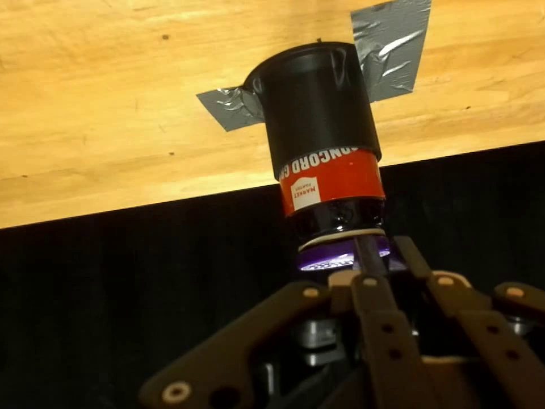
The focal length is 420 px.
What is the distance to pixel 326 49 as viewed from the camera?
26.9 centimetres

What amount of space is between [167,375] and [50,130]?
302mm

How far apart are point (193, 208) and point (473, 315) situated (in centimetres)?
79.8

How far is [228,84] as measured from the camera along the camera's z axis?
30.4 cm

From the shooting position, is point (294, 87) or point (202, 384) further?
point (294, 87)

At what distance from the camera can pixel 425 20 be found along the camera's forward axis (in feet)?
0.855

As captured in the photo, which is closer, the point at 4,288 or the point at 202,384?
the point at 202,384

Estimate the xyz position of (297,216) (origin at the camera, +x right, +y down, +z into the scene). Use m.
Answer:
(0.016, 0.008, 0.266)

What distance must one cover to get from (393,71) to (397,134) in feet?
0.452

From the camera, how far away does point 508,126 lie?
47.4cm

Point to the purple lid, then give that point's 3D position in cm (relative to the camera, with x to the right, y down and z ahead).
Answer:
[318,253], at (2.9, 3.0, 25.4)

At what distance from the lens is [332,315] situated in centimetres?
11.3

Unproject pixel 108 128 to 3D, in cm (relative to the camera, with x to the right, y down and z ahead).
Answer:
(-12.9, -6.0, 34.3)

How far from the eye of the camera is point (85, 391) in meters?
0.780

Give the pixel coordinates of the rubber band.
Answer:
[342, 235]

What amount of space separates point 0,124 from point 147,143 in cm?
10.5

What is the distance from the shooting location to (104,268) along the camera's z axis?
83.2 cm

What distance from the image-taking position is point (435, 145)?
49.8 cm

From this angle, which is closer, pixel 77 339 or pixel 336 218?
pixel 336 218
